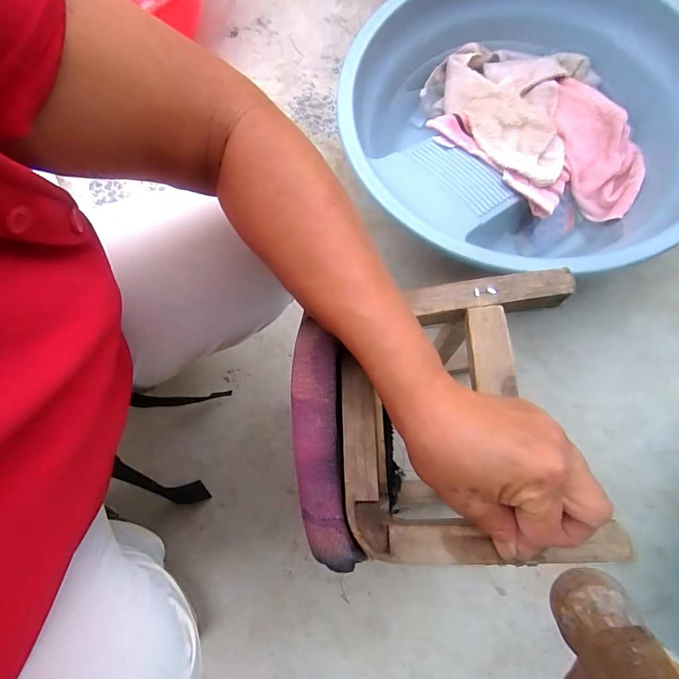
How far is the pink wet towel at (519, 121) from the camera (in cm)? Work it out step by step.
Endpoints: (452, 52), (634, 202)
True span ≈ 35.4 cm
Span in the image = √((634 − 452)² + (202 − 52)²) = 236 px
Focal length ≈ 410 px
Depth = focal length × true span / span in the image = 410 × 35.4 / 236 = 61.5 cm
